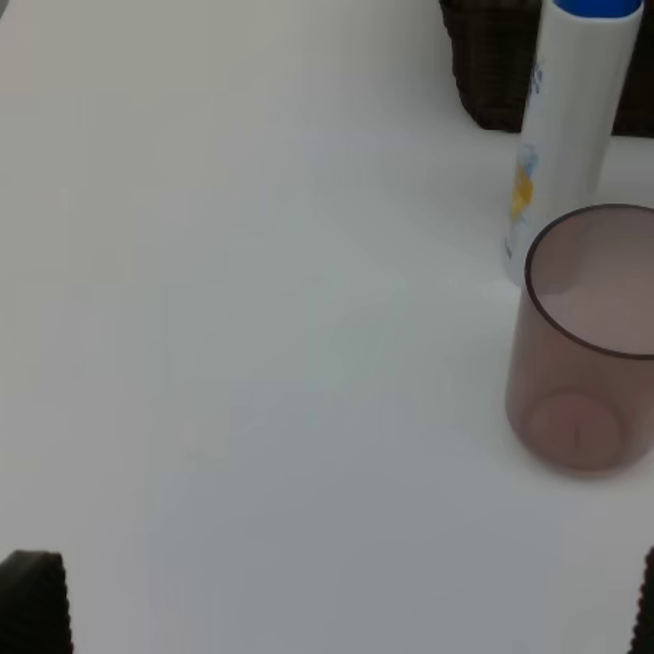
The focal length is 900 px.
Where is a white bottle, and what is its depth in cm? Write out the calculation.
Position in the image: (567, 133)
Endpoints: (522, 131), (608, 147)
Span in the image = sqrt((608 - 522)**2 + (147 - 131)**2) = 87 px
Actual span ~ 3.4 cm
Distance from the camera = focal length * actual span / span in the image = 900 * 3.4 / 87 = 35.2 cm
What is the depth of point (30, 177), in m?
0.476
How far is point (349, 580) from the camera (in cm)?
34.1
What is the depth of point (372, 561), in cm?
34.4
